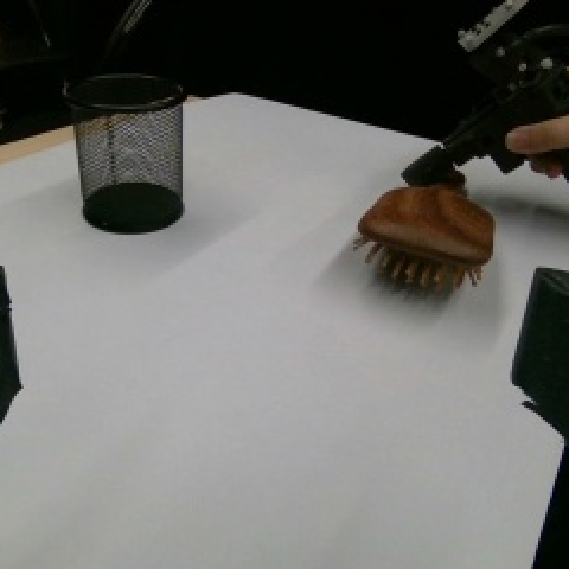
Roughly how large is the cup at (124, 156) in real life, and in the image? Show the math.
Physical size ≈ 12.5 cm
Edge pixels: (124, 74), (124, 231)
Size in the image = 231 - 74 = 157 px
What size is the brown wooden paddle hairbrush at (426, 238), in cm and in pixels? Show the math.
Physical size ≈ 8.7 cm
Edge pixels: (366, 256), (491, 219)
Size in the image = √((491 - 366)² + (256 - 219)²) = 130 px
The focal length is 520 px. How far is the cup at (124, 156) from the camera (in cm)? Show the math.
Depth = focal length × physical size / size in the image = 520 × 12.5 / 157 = 41.4 cm
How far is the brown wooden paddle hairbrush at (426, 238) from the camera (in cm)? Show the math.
Depth = focal length × physical size / size in the image = 520 × 8.7 / 130 = 34.8 cm
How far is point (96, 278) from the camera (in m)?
0.348
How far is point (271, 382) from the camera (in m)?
0.275
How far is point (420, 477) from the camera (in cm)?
23.1
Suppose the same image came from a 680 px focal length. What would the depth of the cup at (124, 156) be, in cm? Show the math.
Depth = focal length × physical size / size in the image = 680 × 12.5 / 157 = 54.1 cm
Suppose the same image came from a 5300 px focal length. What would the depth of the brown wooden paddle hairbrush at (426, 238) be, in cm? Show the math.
Depth = focal length × physical size / size in the image = 5300 × 8.7 / 130 = 354.7 cm
